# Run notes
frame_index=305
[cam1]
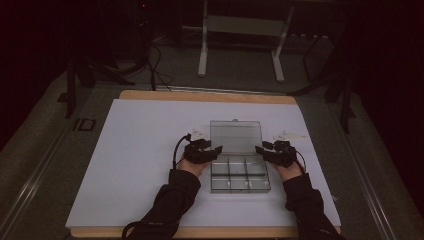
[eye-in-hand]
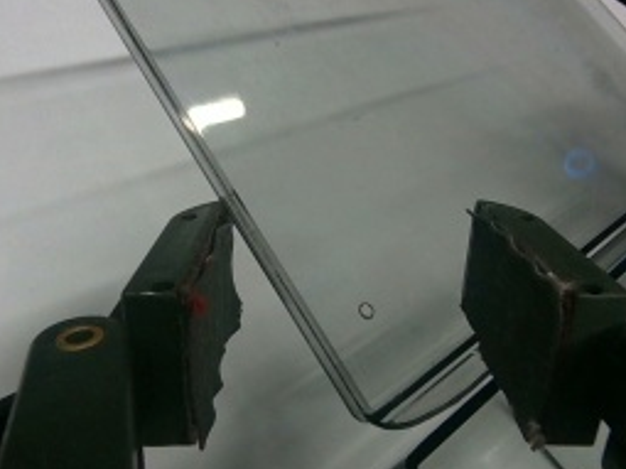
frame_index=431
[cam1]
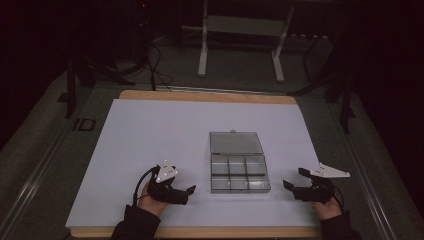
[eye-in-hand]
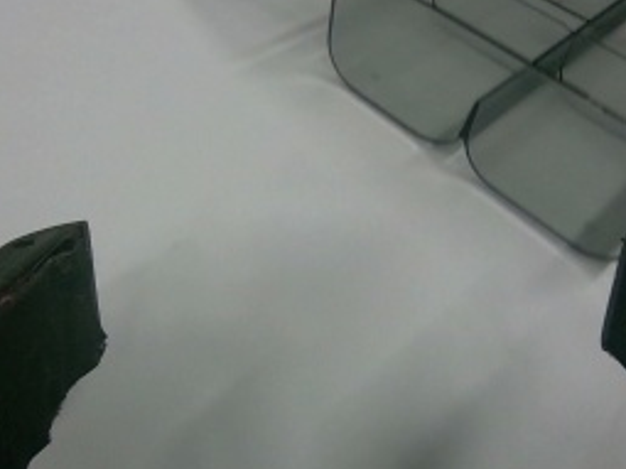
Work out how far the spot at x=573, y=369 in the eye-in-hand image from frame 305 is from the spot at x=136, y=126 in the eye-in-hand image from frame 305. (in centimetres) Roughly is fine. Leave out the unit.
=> 15
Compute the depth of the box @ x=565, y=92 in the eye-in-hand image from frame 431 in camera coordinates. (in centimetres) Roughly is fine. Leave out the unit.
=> 13
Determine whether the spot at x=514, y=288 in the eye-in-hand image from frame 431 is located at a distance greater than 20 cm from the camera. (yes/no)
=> No
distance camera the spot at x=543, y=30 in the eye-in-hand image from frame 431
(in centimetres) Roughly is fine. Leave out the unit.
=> 23
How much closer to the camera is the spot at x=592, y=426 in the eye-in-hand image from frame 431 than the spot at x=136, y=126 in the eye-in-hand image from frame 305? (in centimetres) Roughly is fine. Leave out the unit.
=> 4
